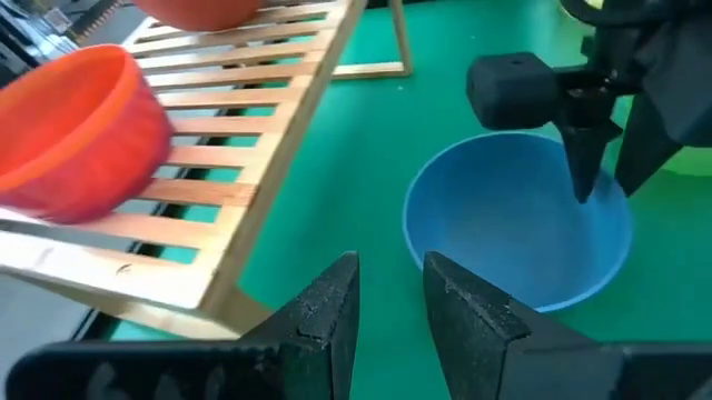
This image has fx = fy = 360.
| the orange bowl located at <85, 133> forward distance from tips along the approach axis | 0.084 m |
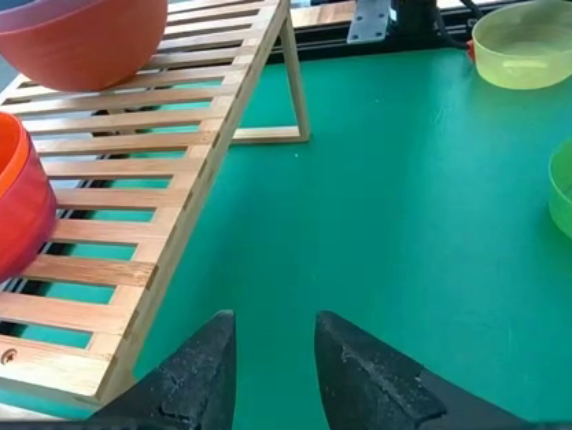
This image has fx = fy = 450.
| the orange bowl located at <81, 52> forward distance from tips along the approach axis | 0.237 m |
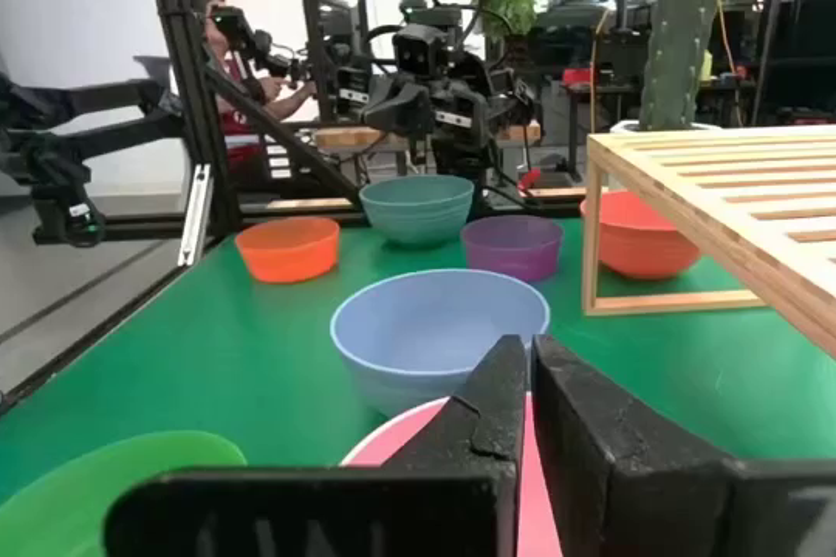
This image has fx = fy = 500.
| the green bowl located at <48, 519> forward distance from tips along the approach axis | 0.098 m |
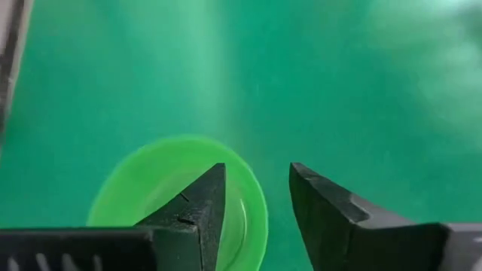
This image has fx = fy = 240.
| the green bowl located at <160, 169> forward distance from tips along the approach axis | 0.086 m |
